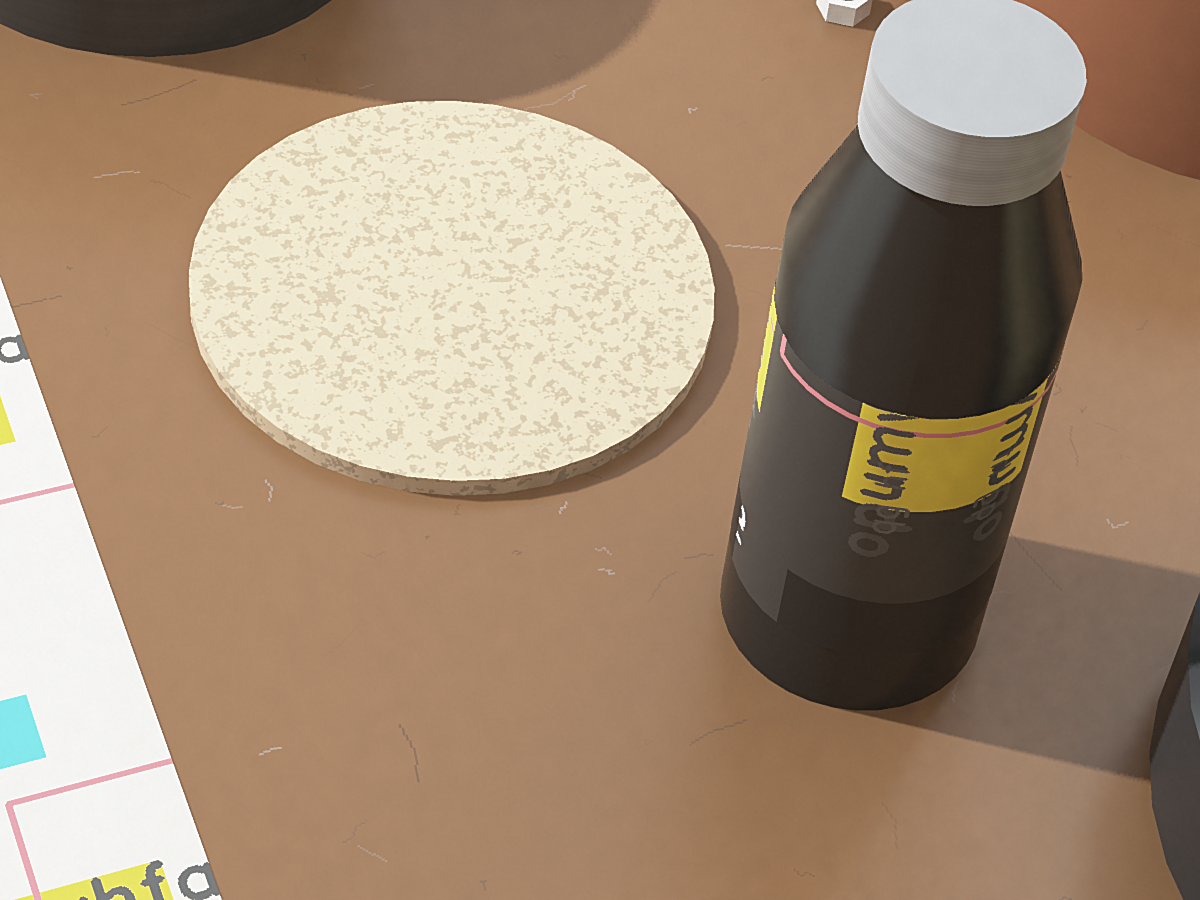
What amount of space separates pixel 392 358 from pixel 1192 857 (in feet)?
0.541

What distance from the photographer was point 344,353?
52.5cm

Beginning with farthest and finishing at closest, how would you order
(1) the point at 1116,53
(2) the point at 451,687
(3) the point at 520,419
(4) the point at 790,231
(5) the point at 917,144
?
1. (1) the point at 1116,53
2. (3) the point at 520,419
3. (2) the point at 451,687
4. (4) the point at 790,231
5. (5) the point at 917,144

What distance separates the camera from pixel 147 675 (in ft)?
1.578

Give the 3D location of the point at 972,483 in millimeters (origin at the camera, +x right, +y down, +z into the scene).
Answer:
(56, 5, 447)

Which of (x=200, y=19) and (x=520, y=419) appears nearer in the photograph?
(x=520, y=419)

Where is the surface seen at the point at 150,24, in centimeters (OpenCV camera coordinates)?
(-8.7, -8.2, 57.1)

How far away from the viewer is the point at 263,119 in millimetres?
568

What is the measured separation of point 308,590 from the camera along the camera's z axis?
0.495m

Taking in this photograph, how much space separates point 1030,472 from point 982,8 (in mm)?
128

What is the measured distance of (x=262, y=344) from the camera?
0.525 m

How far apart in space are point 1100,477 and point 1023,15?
130mm

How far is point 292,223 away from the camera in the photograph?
1.788ft

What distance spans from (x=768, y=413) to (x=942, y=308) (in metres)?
0.044

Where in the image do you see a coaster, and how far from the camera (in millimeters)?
[451, 297], 536 millimeters

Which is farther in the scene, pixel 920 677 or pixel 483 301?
pixel 483 301

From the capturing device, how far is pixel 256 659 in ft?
1.590

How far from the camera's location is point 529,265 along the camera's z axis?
0.543 metres
